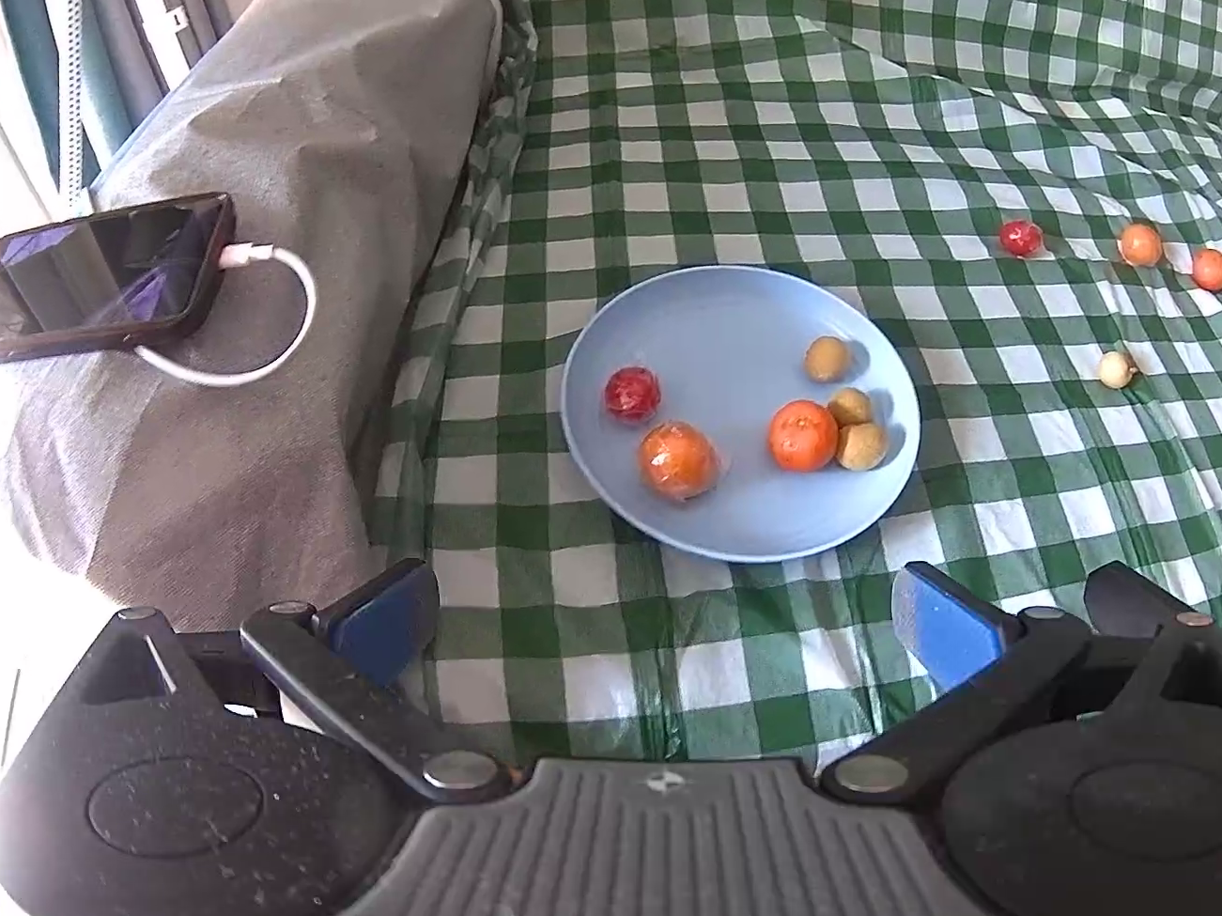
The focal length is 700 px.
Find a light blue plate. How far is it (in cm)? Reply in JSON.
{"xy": [724, 336], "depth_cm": 41.9}
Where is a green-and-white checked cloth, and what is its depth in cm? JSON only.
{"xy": [823, 27], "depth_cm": 60.3}
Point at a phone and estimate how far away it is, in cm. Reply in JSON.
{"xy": [124, 277], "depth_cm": 21.7}
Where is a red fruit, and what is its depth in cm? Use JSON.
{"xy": [630, 395], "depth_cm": 36.8}
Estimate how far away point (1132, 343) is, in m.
0.444
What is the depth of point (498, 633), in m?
0.308
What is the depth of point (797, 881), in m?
0.046
